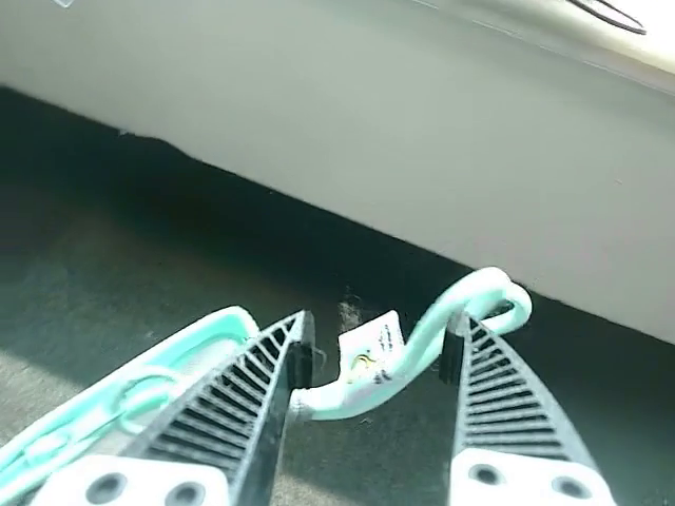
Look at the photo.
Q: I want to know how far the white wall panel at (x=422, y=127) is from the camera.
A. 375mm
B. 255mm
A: A
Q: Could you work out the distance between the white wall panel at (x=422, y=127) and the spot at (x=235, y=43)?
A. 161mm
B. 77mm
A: A
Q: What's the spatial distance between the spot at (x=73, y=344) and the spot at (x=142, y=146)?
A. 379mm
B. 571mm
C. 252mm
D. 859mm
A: C
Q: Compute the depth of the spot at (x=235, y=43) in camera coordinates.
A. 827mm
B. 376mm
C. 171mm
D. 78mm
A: B
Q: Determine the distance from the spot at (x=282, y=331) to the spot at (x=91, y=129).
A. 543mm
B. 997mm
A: A
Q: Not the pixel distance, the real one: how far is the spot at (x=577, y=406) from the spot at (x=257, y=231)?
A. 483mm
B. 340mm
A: B
